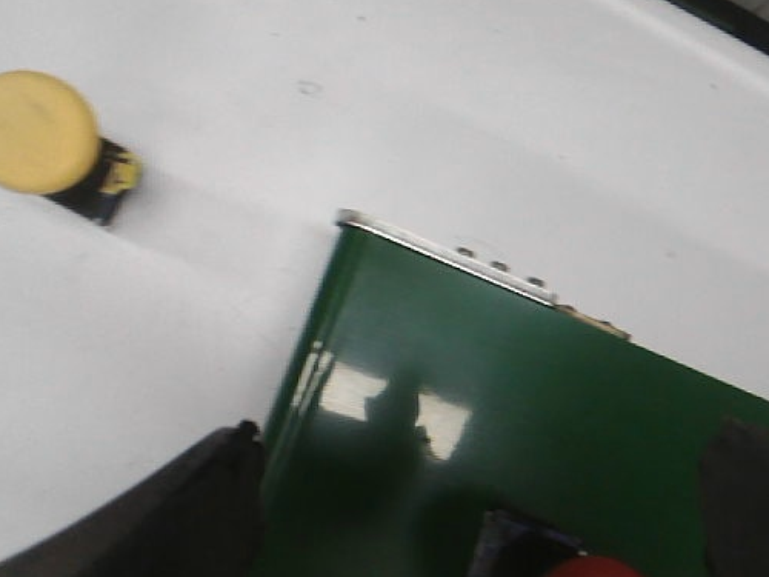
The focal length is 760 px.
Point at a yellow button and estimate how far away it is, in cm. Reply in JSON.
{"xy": [46, 137], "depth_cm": 23.2}
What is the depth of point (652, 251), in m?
0.363
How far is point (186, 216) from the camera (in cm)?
30.6
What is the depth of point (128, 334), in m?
0.299
